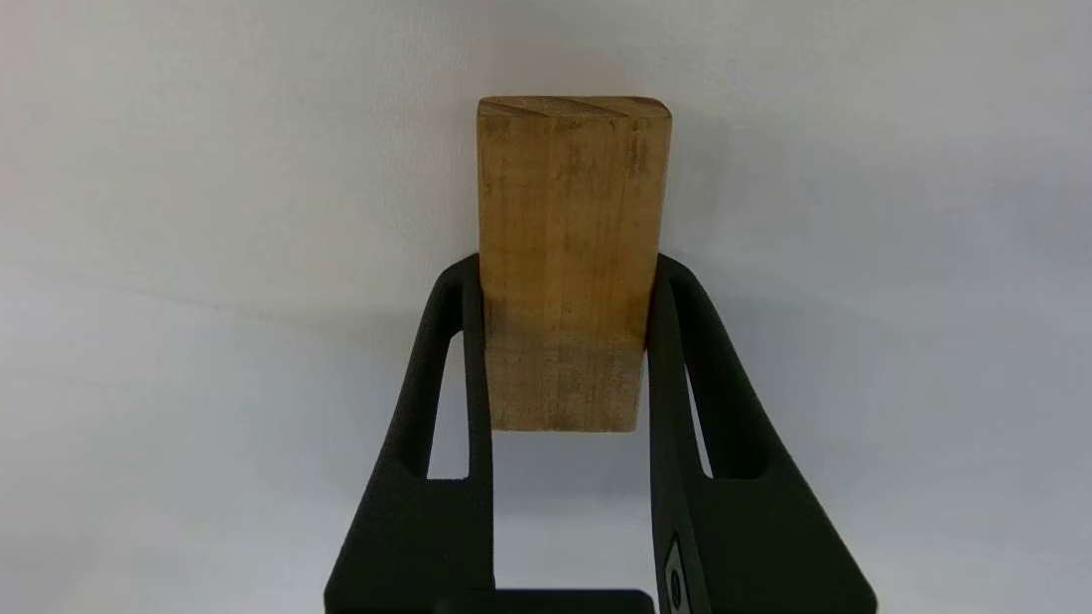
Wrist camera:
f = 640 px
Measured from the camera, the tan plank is 113 millimetres away.
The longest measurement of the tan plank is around 70 millimetres.
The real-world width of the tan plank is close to 33 millimetres.
